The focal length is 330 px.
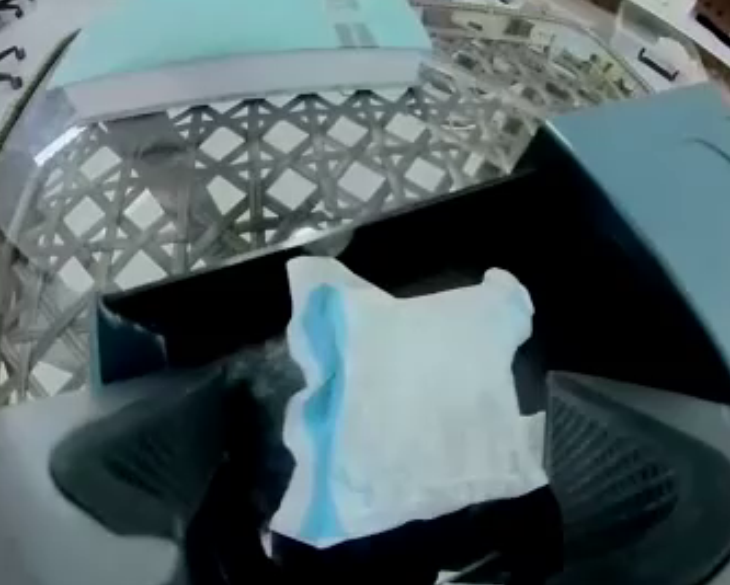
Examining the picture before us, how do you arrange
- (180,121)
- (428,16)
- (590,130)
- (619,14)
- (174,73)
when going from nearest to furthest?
(590,130), (174,73), (180,121), (428,16), (619,14)

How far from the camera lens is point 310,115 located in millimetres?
199

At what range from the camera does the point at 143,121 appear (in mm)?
181

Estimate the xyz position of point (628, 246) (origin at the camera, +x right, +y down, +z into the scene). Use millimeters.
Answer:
(98, -13, 103)

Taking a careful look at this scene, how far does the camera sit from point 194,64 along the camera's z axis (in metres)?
0.155

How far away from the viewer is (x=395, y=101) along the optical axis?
0.213 meters

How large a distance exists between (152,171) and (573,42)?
458 millimetres

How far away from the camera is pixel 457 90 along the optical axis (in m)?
0.228

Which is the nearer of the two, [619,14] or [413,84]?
[413,84]

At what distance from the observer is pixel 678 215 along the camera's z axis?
0.101 m

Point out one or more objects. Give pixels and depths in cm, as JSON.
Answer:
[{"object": "box", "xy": [678, 235], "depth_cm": 9.7}]

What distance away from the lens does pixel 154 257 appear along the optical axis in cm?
15.7

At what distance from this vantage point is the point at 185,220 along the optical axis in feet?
0.543

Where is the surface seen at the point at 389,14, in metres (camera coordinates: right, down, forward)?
(0.016, -0.192, 0.178)

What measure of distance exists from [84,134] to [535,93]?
0.371 m

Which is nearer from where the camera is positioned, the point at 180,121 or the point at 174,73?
the point at 174,73

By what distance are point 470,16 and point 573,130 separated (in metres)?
0.282

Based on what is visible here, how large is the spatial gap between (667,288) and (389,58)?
7.74 inches
